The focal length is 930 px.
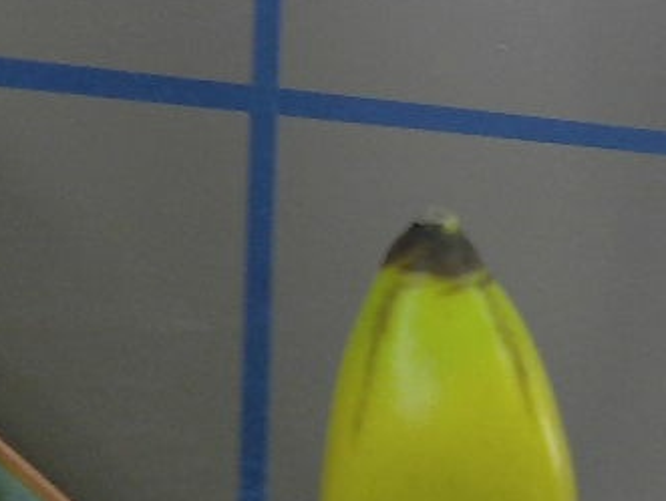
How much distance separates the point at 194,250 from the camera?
1.109 ft

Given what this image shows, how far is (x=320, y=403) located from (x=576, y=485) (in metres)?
0.12

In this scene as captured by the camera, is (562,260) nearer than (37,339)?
No

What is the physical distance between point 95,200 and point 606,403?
220 mm

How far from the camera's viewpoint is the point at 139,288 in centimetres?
33.2

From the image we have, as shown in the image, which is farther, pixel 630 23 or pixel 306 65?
pixel 630 23

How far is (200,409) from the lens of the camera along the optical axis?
33.8 cm

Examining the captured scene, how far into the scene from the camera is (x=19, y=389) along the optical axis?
320 mm

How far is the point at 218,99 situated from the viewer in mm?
341

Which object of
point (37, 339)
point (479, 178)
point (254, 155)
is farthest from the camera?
point (479, 178)

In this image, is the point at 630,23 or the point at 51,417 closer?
the point at 51,417

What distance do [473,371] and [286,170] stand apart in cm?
18.5

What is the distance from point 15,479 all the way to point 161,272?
90 mm

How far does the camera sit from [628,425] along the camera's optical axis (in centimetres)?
39.2

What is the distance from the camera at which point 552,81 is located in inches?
15.11

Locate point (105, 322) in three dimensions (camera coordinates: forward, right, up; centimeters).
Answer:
(32.9, -7.8, -2.5)

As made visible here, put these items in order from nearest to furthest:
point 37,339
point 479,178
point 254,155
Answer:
point 37,339 → point 254,155 → point 479,178

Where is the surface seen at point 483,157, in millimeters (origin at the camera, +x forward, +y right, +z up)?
(373, 61, 37)

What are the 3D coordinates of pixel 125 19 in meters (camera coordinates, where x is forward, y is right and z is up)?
(0.331, -0.074, 0.082)

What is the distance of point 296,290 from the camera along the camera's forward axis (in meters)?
0.35

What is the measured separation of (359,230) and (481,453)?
0.630 feet

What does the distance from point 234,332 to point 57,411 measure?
0.211 feet

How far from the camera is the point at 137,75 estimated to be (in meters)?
0.33
